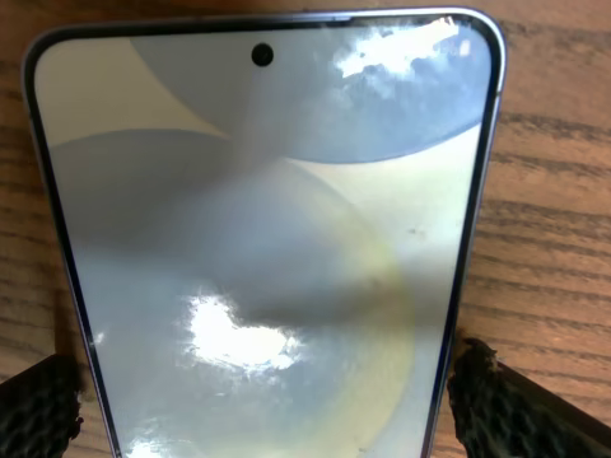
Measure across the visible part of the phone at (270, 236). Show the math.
True size ≈ 8.1 cm
Endpoints: (61, 243), (472, 231)
Apparent size = √((472 - 61)² + (243 - 231)²) = 411 px
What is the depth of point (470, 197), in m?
0.08
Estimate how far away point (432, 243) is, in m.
0.08
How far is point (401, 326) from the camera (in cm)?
8.9
